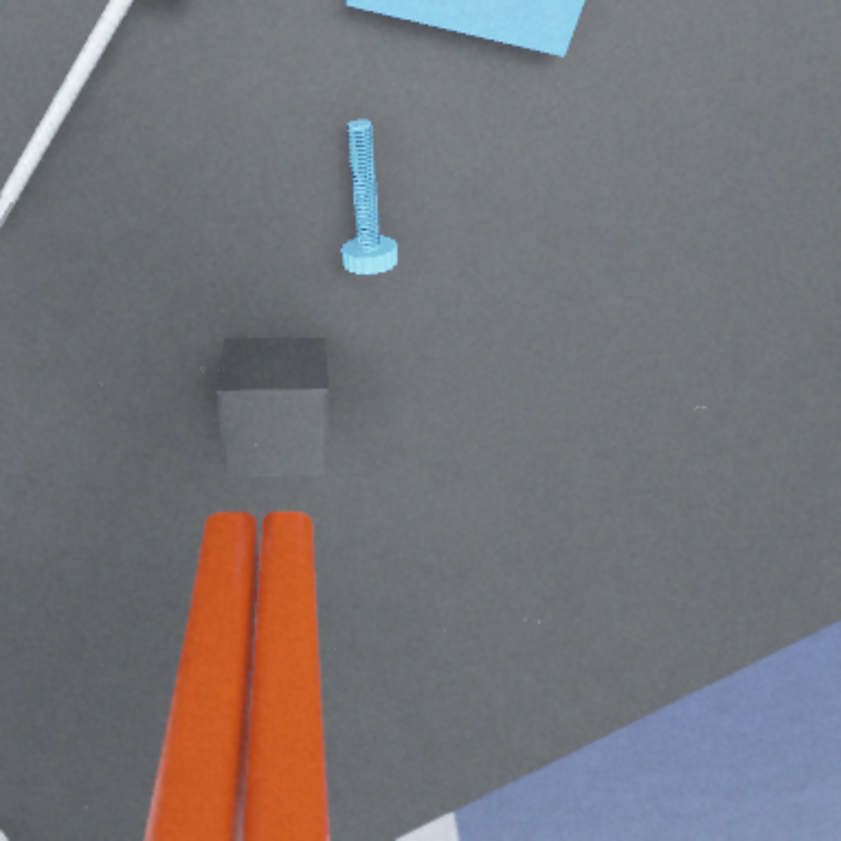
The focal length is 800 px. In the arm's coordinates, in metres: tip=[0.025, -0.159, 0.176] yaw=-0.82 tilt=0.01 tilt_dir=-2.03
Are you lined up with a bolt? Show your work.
Bolt: pixel (367, 240)
Going straight down, the gripper lands at: (278, 216)
Gap right in the image ≈ 0.023 m
Gap up in the image ≈ -0.003 m
Image right, in the arm's axes = (cos(yaw), sin(yaw)) = (cos(-0.82), sin(-0.82)) = (0.682, -0.731)
Image up, in the arm's axes = (-sin(yaw), cos(yaw)) = (0.731, 0.682)
Move = gap right × image right + gap up × image up = 0.023 × (0.682, -0.731) + (-0.003) × (0.731, 0.682) = (0.013, -0.019) m
Goal = tip + move = (0.025, -0.159) + (0.013, -0.019) = (0.038, -0.178) m
Distance to move = √(0.013² + (-0.019)²) = 0.023 m
Lined up (within 0.02 m)? 0.023 ≥ 0.02, so no
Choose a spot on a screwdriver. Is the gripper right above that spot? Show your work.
Screwdriver: pixel (58, 110)
Going straight down, the gripper lands at: (278, 216)
Gap right in the image ≈ -0.048 m
Gap up in the image ≈ 0.032 m
Image right, in the arm's axes = (cos(yaw), sin(yaw)) = (cos(-0.82), sin(-0.82)) = (0.682, -0.731)
Image up, in the arm's axes = (-sin(yaw), cos(yaw)) = (0.731, 0.682)
Move = gap right × image right + gap up × image up = -0.048 × (0.682, -0.731) + 0.032 × (0.731, 0.682) = (-0.009, 0.057) m
Goal = tip + move = (0.025, -0.159) + (-0.009, 0.057) = (0.016, -0.102) m
Distance to move = √((-0.009)² + 0.057²) = 0.058 m
Lined up (within 0.02 m)? 0.058 ≥ 0.02, so no
